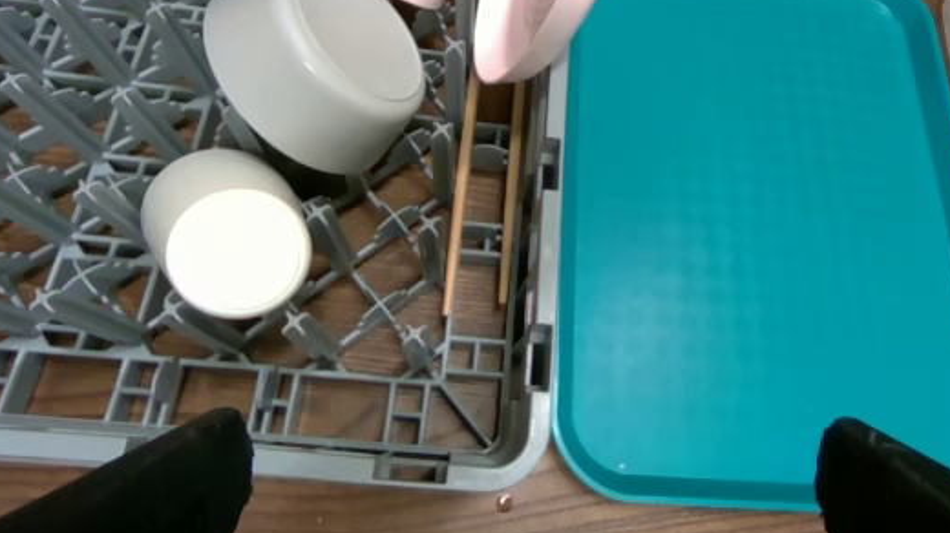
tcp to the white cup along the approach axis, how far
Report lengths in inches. around 5.7 inches
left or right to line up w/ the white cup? left
